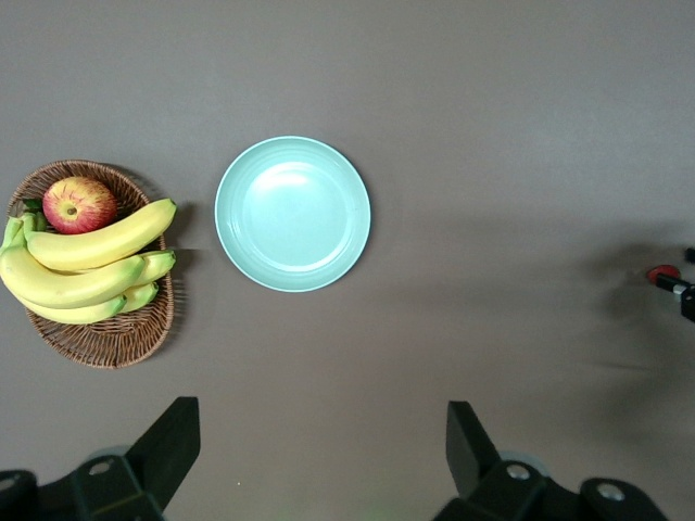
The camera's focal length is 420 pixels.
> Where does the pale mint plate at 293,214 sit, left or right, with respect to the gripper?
left
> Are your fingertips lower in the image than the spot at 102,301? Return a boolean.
true
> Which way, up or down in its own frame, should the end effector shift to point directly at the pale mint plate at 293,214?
up
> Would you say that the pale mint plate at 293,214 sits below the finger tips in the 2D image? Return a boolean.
false
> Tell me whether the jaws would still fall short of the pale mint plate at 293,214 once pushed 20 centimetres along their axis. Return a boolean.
true
